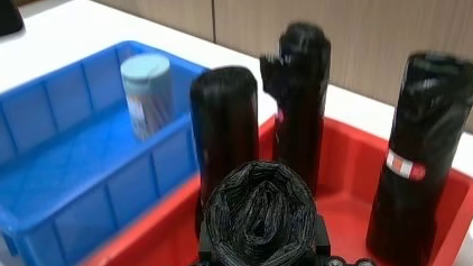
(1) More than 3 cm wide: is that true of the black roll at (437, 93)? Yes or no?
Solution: yes
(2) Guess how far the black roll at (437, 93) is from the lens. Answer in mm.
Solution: approx. 271 mm
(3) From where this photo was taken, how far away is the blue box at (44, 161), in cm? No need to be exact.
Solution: approx. 44 cm
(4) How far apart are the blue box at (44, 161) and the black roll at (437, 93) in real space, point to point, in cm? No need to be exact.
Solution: approx. 37 cm
